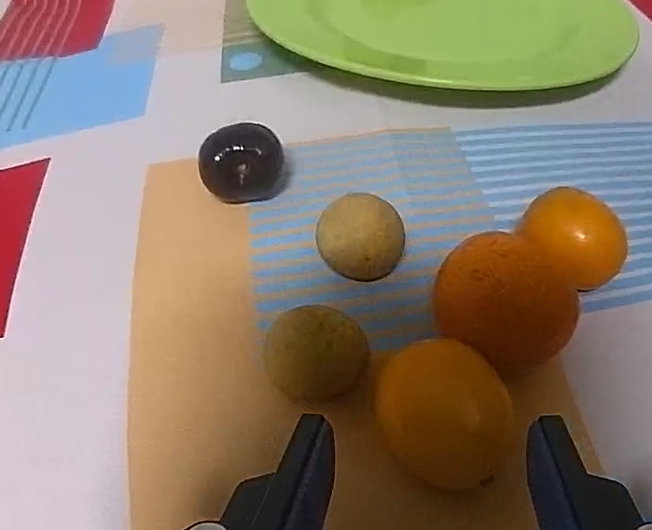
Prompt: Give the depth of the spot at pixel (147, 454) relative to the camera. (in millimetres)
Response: 147

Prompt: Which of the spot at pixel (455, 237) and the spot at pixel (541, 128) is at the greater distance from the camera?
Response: spot at pixel (541, 128)

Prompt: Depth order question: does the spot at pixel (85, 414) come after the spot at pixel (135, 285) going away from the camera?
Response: no

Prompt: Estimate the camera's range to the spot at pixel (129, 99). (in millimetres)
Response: 262

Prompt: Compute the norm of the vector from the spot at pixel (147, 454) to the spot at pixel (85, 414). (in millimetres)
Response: 25

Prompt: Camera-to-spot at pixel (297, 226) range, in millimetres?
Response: 200

